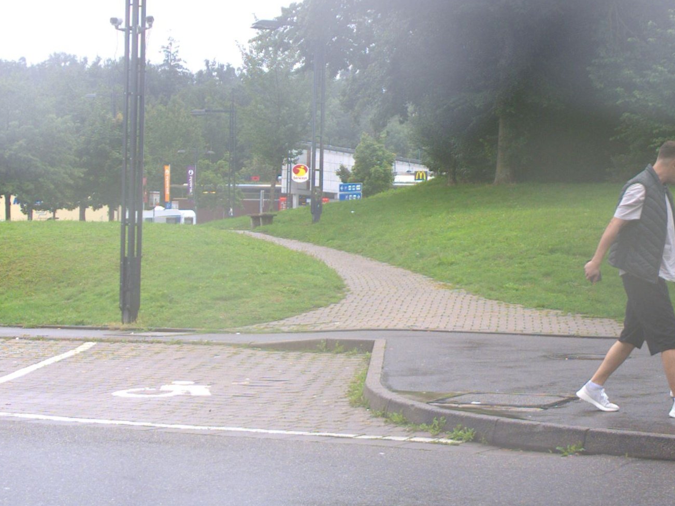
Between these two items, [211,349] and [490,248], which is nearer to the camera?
[211,349]

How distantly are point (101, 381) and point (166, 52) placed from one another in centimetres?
765

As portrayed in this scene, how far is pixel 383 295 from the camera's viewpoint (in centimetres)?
2535

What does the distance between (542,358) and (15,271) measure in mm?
13174

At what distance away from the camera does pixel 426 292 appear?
84.6ft

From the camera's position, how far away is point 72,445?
12181 mm

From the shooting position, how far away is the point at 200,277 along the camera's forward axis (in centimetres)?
2630

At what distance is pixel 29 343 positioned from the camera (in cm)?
2099

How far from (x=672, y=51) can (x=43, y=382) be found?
92.0 ft

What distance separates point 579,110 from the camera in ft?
160

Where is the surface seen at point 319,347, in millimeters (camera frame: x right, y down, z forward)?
(-190, 1017, 19219)

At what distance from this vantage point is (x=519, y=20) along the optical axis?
44.3 m

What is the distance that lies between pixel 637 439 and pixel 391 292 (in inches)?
579

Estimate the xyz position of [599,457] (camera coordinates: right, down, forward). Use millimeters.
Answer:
(1655, 1280, 11284)

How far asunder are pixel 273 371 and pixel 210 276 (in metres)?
9.12

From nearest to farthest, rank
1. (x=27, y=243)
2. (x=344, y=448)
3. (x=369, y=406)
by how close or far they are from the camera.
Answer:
1. (x=344, y=448)
2. (x=369, y=406)
3. (x=27, y=243)

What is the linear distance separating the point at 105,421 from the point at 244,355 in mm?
5387

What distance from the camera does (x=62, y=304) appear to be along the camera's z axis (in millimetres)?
25807

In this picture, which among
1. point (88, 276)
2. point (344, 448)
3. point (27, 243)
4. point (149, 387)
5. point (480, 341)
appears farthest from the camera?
point (27, 243)

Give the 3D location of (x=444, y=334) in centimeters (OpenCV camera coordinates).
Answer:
(119, 91, 1984)

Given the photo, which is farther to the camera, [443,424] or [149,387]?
[149,387]

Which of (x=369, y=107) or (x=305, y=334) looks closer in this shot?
(x=305, y=334)

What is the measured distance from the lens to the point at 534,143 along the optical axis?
45.8m
